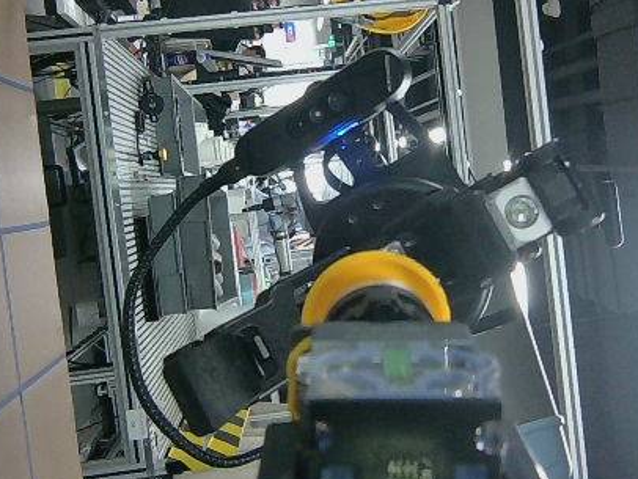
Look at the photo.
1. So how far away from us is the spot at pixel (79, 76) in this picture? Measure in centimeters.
188.3 cm
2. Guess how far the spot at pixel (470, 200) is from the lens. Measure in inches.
8.3 in
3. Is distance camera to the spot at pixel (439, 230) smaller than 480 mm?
yes
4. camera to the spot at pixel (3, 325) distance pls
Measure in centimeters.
108.0 cm
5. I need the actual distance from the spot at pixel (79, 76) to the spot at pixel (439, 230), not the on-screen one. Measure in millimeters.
1846 mm
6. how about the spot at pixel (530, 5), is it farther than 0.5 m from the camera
yes
